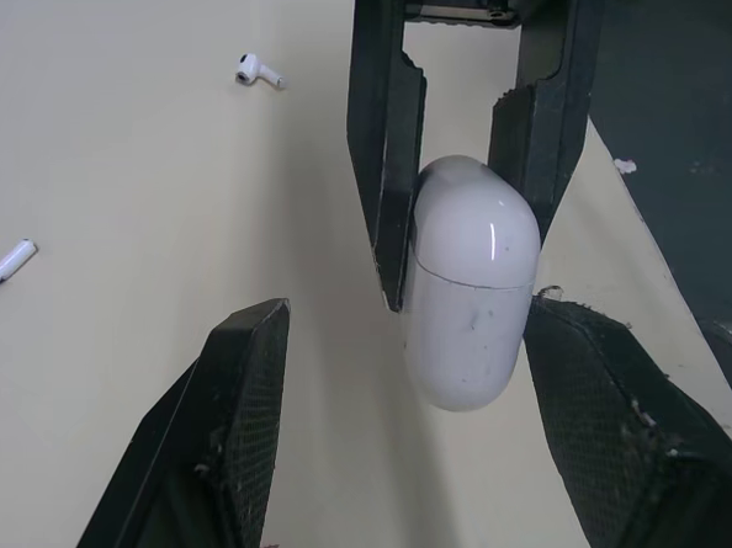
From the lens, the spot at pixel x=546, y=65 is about 4 in away.
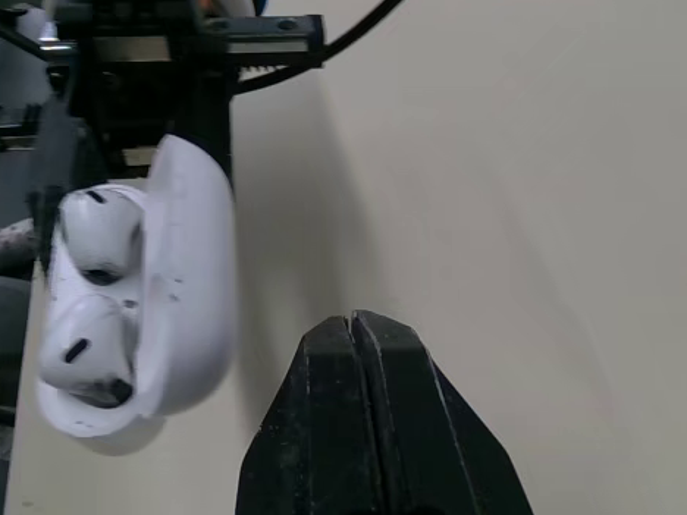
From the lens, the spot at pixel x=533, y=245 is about 11 in away.
